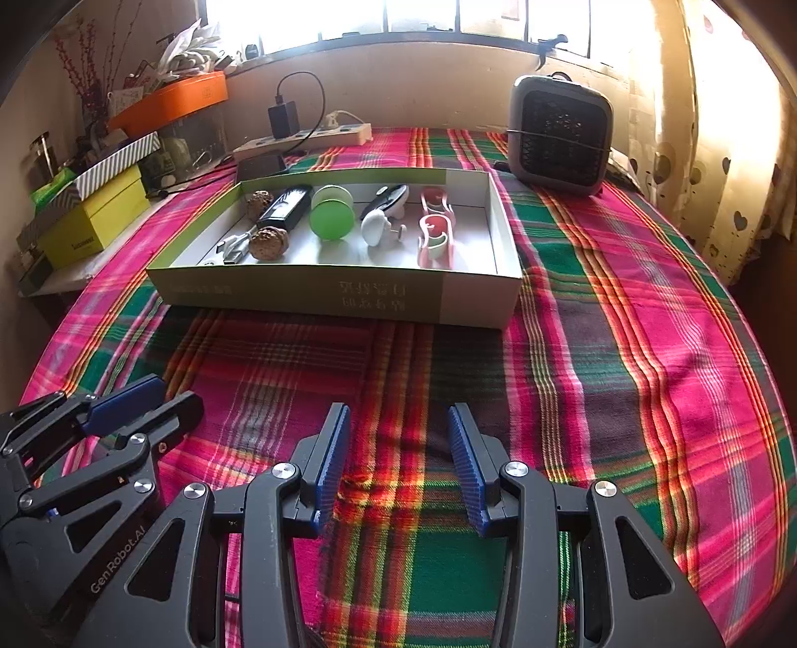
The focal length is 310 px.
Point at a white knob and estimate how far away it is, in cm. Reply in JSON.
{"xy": [376, 227], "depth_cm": 19.7}
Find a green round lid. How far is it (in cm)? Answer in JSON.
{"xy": [332, 220], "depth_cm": 20.8}
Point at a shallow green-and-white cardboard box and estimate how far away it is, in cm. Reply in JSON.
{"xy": [309, 294], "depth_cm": 15.6}
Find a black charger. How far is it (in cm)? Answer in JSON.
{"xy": [283, 120], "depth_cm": 41.1}
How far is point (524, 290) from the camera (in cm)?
17.6
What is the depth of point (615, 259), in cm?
20.1
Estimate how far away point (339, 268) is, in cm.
14.0
